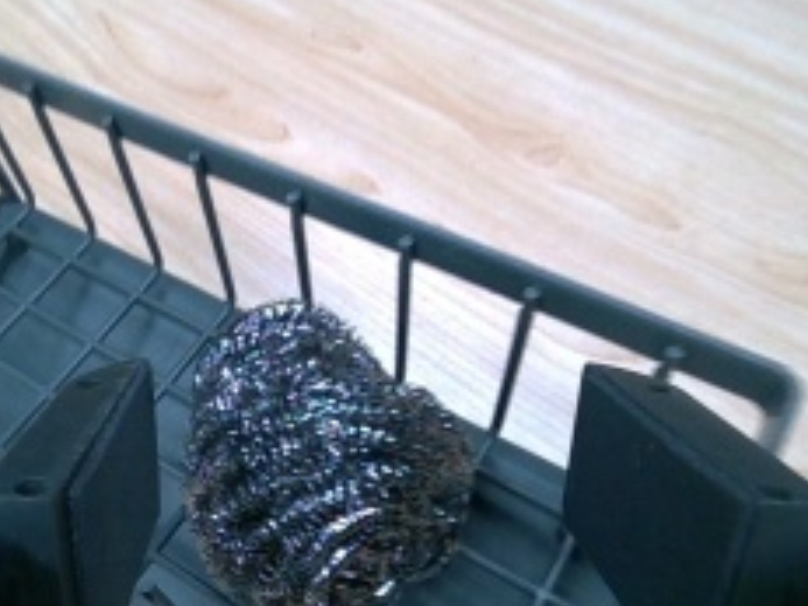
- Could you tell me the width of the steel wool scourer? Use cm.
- 6.0 centimetres.
